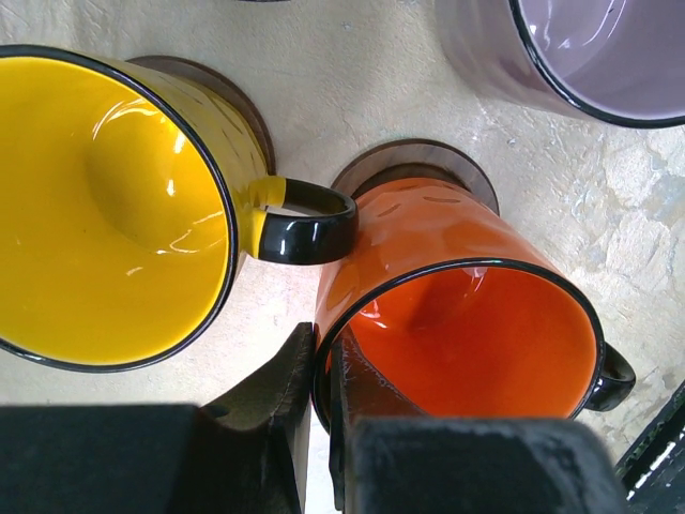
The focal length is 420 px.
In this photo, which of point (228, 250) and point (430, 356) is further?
point (430, 356)

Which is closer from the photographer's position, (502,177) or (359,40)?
(359,40)

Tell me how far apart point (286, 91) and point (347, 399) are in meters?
0.148

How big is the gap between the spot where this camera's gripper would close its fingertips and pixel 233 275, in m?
0.045

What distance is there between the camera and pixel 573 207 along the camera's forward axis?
212 millimetres

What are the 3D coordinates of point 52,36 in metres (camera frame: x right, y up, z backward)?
(-0.122, 0.092, -0.170)

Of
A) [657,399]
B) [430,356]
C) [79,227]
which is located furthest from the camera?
[657,399]

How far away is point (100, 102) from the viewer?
0.158 meters

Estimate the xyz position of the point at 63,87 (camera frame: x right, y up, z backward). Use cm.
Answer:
(-8.4, 5.1, -12.1)

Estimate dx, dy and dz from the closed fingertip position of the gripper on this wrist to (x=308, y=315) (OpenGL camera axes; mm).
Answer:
(-13, -5, -80)

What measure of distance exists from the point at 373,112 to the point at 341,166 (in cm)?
2.8

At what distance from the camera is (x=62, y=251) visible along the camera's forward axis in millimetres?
149

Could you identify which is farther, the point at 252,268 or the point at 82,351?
the point at 252,268

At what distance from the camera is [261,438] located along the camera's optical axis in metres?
0.045

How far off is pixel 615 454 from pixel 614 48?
0.263 metres

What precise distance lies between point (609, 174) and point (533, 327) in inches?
4.09

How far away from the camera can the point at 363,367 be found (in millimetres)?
99

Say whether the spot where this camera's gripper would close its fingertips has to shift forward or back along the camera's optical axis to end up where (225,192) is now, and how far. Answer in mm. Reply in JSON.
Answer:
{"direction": "back", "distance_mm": 41}

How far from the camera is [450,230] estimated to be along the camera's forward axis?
0.123 metres

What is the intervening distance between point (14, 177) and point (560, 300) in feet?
0.588

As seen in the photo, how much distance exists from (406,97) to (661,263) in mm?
170

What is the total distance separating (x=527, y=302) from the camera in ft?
0.521

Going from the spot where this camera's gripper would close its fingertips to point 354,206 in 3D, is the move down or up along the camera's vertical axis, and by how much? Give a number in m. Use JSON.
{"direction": "up", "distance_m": 0.043}

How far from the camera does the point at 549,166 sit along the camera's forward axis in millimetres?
203

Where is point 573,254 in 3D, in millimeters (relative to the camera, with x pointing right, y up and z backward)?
(121, 3, -222)

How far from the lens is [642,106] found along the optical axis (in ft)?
0.375

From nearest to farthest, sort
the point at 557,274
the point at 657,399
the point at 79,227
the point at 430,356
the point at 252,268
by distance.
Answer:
the point at 557,274 < the point at 79,227 < the point at 430,356 < the point at 252,268 < the point at 657,399
